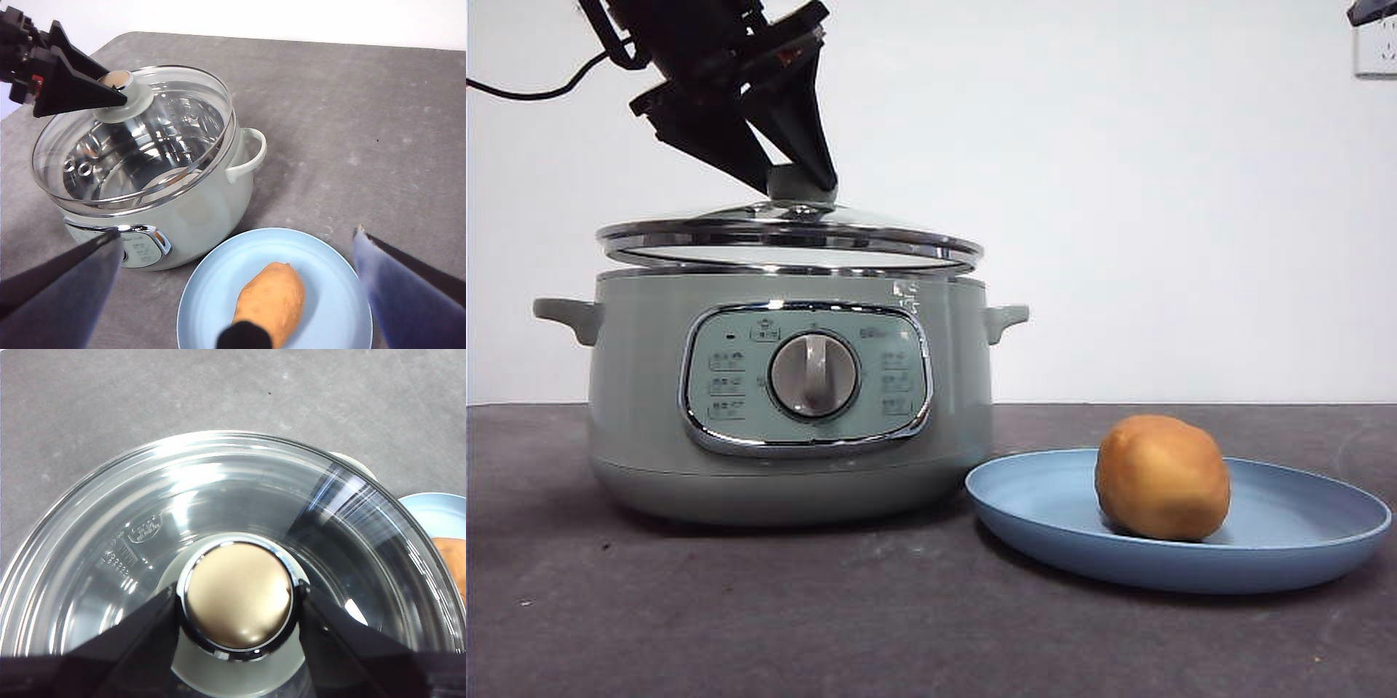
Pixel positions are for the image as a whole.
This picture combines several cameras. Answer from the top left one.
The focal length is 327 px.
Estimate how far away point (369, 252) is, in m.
0.115
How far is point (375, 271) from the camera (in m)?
0.112
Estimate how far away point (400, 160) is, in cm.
47.4
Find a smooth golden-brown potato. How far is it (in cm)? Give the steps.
Position in the image: (270, 302)
Endpoints: (258, 325), (293, 270)
Apparent size = √((293 - 258)² + (325 - 270)²) = 65 px
True size ≈ 6.7 cm
Distance from the camera = focal length × true size / apparent size = 327 × 6.7 / 65 = 33.7 cm
